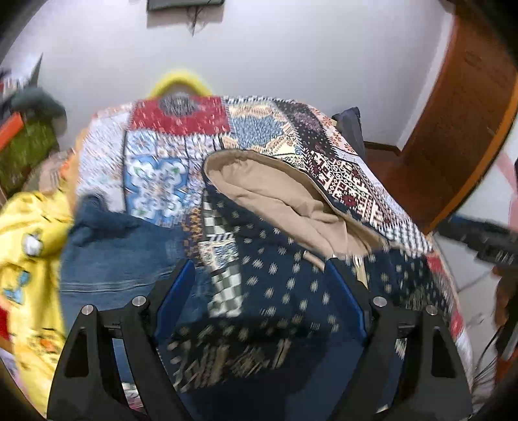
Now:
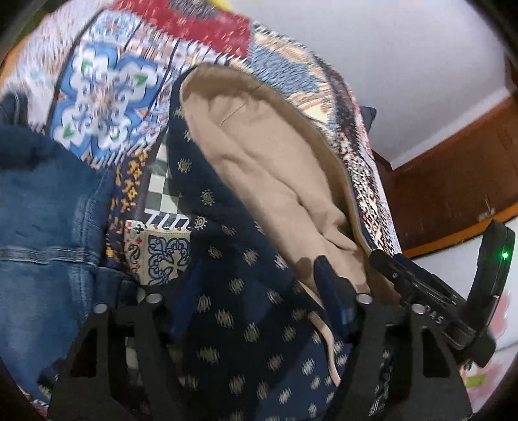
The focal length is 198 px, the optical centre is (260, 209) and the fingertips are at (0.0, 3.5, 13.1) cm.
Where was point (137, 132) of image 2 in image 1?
[187, 201]
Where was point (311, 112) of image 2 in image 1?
[281, 150]
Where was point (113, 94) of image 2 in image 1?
[162, 183]
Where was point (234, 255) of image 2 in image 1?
[255, 236]
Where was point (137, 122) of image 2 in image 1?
[182, 195]
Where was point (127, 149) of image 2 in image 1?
[184, 211]
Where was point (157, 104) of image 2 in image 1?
[190, 182]
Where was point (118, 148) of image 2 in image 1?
[177, 213]
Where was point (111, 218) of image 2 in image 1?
[186, 250]
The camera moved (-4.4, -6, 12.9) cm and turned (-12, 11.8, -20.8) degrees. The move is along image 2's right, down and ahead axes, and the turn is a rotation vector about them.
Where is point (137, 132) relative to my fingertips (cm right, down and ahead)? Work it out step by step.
Same point in image 1: (187, 201)
Lens distortion: too large to triangulate
Estimated depth: about 17.1 cm
Right of the camera: about -13.1 cm
Down from the camera: about -8.2 cm
Offset = (right, down, depth) - fingertips = (-13.1, -8.2, 17.1) - (0.0, 3.5, 13.1) = (-13.1, -11.7, 4.0) cm
Would closing now pinch that exact spot? no
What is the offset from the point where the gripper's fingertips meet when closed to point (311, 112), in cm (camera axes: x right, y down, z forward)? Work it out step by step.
Same point in image 1: (281, 150)
Lens distortion: significant, but it mostly cancels in the depth
Without the rotation = (281, 150) rotated by (12, -11.8, 20.8) degrees = (270, 108)
Shift in x = 270 - 311 = -41 px
Pixels from centre = 270 - 260 = 10 px
Depth = (focal length * move right - pixels from centre * move ahead) / shift = (198 * (-4.4) - 10 * 12.9) / (-41) = (-871.2 - 129) / (-41) = -1000.2 / (-41) = 24.4 cm
Right of the camera: about 7.1 cm
Down from the camera: about -13.4 cm
Offset = (right, down, depth) - fingertips = (7.1, -13.4, 24.4) - (0.0, 3.5, 13.1) = (7.1, -16.9, 11.3) cm
Would closing now pinch that exact spot? no
